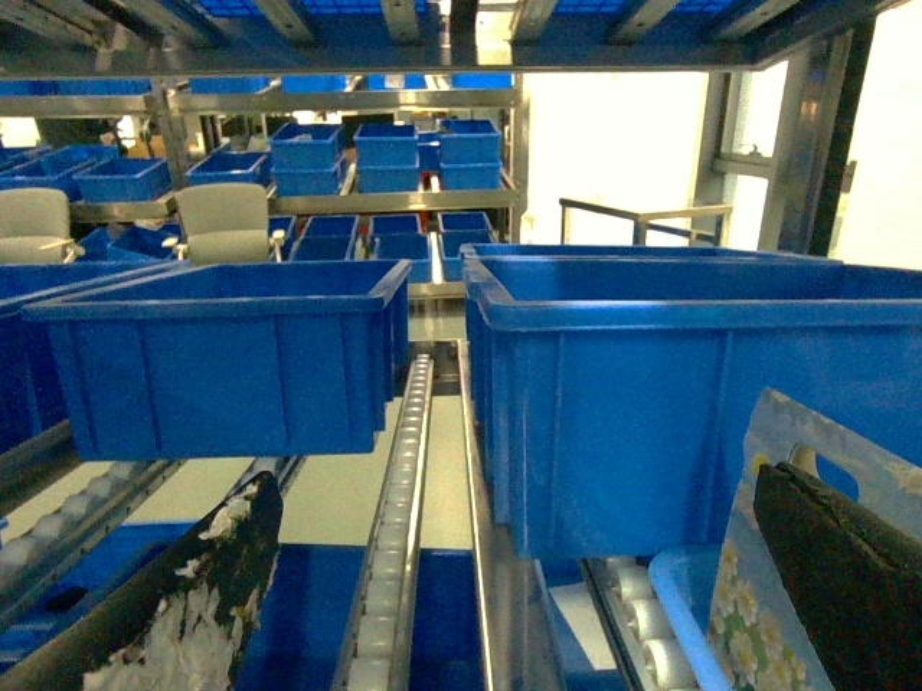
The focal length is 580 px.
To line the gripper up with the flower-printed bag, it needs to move 13 centimetres to the right.
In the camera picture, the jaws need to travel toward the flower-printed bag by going down.
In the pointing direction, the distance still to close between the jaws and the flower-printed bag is 9 centimetres.
